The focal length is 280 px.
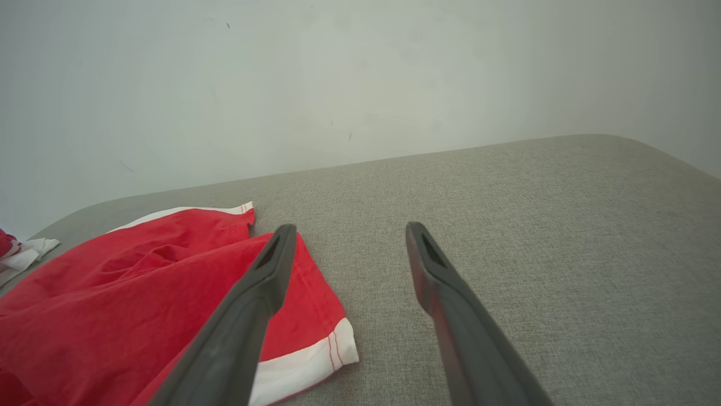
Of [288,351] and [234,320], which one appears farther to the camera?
[288,351]

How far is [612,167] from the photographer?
309mm

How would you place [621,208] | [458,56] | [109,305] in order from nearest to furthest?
[109,305], [621,208], [458,56]

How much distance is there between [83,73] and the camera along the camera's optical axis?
550 mm

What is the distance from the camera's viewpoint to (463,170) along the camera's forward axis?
34.9 centimetres

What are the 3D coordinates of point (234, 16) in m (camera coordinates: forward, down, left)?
(0.482, -0.330, 0.225)

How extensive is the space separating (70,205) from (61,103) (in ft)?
0.982

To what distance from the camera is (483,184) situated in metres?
0.309

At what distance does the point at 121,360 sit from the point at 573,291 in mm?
287

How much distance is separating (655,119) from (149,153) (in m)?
1.070

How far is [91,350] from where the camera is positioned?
0.153 metres

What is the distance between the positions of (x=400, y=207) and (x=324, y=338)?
6.08 inches

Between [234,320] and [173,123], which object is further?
[173,123]

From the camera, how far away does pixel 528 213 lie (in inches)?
9.99

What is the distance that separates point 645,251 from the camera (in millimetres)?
195

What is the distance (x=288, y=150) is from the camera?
0.599 m

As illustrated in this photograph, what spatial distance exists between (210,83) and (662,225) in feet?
2.249

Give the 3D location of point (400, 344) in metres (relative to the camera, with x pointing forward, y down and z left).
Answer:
(0.173, 0.090, -0.025)

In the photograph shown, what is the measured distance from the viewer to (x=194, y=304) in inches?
7.56

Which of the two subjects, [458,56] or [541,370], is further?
[458,56]

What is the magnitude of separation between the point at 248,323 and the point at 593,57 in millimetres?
662

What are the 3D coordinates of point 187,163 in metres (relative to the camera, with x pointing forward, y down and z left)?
(0.633, -0.087, 0.401)

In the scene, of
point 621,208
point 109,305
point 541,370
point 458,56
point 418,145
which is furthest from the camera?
point 418,145
